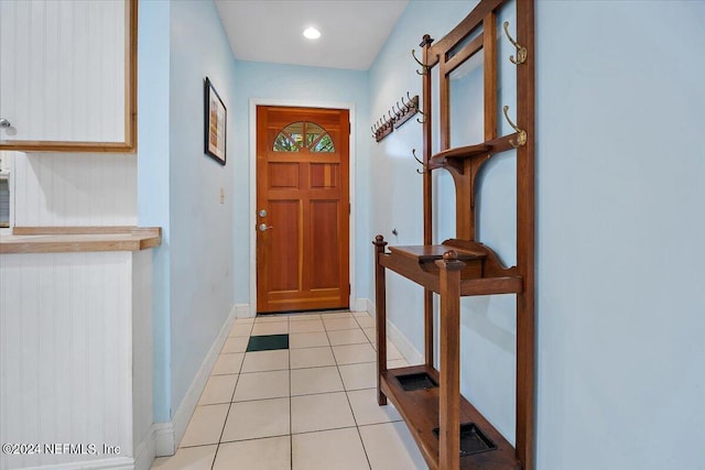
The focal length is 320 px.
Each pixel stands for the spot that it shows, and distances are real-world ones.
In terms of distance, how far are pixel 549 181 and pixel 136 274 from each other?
5.01 feet

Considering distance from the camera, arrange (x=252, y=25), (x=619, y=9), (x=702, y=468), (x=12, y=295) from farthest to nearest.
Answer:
1. (x=252, y=25)
2. (x=12, y=295)
3. (x=619, y=9)
4. (x=702, y=468)

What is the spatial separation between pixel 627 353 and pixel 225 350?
245cm

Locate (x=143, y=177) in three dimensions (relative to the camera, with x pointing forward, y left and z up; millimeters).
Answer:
(1426, 919, 252)

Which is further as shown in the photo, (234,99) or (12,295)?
(234,99)

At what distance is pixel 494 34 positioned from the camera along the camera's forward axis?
4.11 ft

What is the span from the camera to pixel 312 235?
3.46 m

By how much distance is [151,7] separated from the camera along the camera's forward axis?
1.41 metres

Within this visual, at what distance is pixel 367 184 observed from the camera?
136 inches

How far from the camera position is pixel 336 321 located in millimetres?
3143

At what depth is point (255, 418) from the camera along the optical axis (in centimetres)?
165

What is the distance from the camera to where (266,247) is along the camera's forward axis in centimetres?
337

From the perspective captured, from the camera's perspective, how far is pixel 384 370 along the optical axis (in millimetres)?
1770

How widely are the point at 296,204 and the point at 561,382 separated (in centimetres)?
283

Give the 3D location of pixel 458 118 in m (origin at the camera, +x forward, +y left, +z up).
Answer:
(1.57, -0.51, 0.56)

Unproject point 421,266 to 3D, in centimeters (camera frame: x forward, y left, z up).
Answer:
(125, -27, -12)

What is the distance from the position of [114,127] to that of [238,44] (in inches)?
74.8

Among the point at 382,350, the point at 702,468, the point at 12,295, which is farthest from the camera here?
the point at 382,350

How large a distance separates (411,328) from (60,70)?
7.58 feet

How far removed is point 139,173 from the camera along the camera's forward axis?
1.42 m

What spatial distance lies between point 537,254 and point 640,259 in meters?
0.33

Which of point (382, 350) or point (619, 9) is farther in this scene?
point (382, 350)

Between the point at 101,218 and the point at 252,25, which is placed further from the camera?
the point at 252,25
